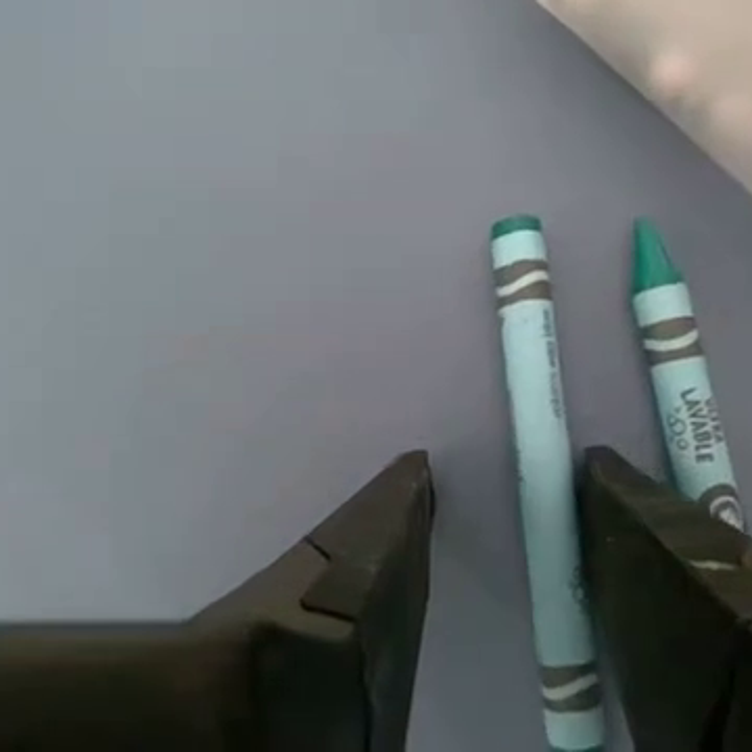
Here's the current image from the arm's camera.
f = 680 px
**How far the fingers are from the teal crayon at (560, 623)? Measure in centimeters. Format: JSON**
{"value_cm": 2.2}

